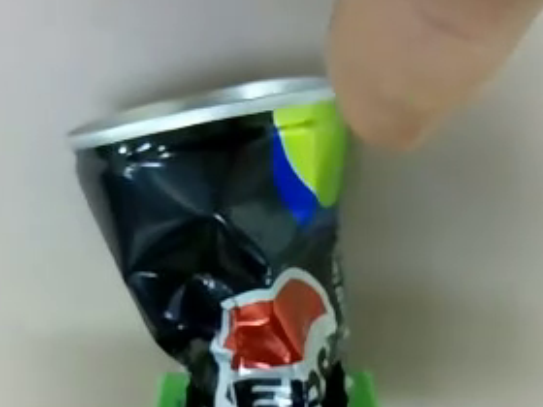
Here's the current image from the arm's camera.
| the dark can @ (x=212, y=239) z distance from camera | 11.0cm |
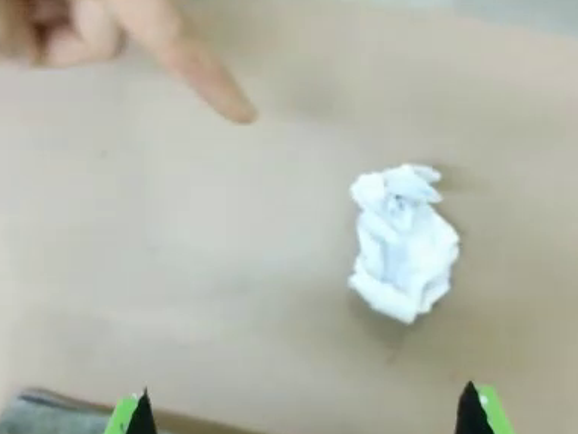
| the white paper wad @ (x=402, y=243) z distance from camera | 25.9cm |
